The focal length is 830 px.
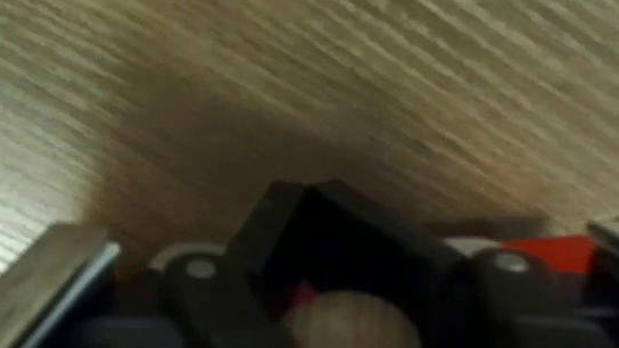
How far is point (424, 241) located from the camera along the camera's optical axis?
0.14 metres

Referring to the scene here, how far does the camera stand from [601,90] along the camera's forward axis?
0.611 ft

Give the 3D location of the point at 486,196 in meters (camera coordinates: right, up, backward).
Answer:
(0.039, -0.005, -0.197)

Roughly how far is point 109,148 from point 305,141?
43mm

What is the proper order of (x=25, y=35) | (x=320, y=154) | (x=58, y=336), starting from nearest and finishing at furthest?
1. (x=58, y=336)
2. (x=25, y=35)
3. (x=320, y=154)

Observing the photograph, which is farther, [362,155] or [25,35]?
[362,155]

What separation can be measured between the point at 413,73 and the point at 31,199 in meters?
0.09

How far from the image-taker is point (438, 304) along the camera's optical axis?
0.12 m

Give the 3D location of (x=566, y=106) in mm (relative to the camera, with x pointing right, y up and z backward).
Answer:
(53, 15, -187)

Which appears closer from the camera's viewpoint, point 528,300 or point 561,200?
point 528,300

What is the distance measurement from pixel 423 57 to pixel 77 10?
0.07 meters

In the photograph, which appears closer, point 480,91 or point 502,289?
point 502,289

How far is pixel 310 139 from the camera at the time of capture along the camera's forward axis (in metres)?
0.18

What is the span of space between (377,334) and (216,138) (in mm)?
65

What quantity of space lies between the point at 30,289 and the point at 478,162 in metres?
0.11

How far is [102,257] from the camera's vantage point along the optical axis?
0.418ft

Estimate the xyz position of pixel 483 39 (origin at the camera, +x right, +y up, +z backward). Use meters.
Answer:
(0.035, 0.028, -0.178)

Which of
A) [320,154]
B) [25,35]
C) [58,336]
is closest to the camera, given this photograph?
[58,336]

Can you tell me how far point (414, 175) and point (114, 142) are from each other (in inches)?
2.66

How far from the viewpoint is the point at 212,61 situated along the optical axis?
174mm

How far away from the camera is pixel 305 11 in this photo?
0.558 ft

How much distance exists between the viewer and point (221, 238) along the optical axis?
0.20m

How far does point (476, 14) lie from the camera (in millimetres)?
174
